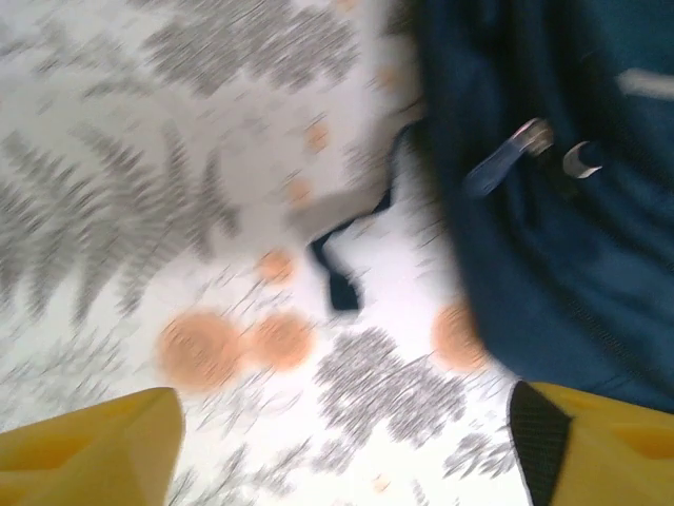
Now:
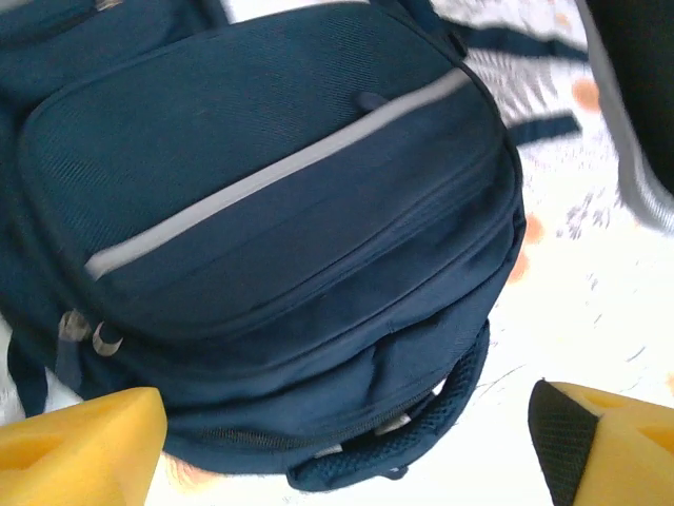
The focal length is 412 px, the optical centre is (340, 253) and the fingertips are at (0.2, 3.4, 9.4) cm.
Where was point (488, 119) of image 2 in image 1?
out of view
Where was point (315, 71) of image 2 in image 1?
out of view
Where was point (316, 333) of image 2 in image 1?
out of view
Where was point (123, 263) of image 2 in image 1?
[662, 97]
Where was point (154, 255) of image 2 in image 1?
out of view
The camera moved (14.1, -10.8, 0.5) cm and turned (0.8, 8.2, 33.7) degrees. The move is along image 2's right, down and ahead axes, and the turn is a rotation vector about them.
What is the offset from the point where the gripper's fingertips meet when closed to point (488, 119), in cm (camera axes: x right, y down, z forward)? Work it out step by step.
Same point in image 1: out of view, so can't triangulate
Depth ≈ 23.1 cm
Right of the camera = (x - centre x) · depth / focal length = (488 - 340) · 23.1 / 412 = 8.3 cm
Down from the camera = (y - centre y) · depth / focal length = (119 - 253) · 23.1 / 412 = -7.5 cm
Offset = (right, down, depth) - fingertips = (8.3, -7.5, 23.1) - (0.2, 3.4, 9.4) = (8.1, -10.9, 13.7) cm
Would the fingertips close on that exact spot? no
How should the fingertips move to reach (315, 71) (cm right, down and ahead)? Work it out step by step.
Same point in image 1: out of view, so can't triangulate
Depth ≈ 22.8 cm
Right of the camera = (x - centre x) · depth / focal length = (315 - 340) · 22.8 / 412 = -1.4 cm
Down from the camera = (y - centre y) · depth / focal length = (71 - 253) · 22.8 / 412 = -10.1 cm
Offset = (right, down, depth) - fingertips = (-1.4, -10.1, 22.8) - (0.2, 3.4, 9.4) = (-1.6, -13.5, 13.4) cm
Would the fingertips close on that exact spot? no
